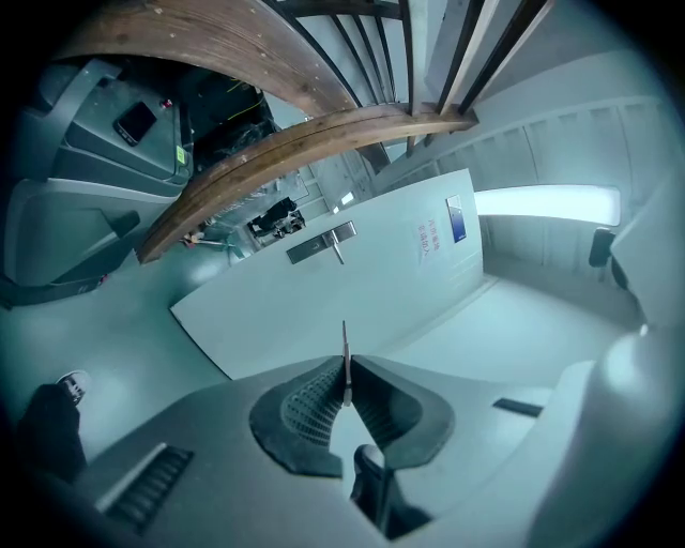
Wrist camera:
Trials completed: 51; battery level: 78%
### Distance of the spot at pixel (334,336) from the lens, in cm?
93.3 centimeters.

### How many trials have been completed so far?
51 trials have been completed so far.

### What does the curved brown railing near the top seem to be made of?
It seems to be made of wood.

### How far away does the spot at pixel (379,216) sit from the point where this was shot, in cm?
78.8 centimeters.

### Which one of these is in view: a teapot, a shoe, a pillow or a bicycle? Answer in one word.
Shoe

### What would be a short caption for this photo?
Gripper facing a white door

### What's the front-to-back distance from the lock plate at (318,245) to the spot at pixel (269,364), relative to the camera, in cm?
13.8 centimeters.

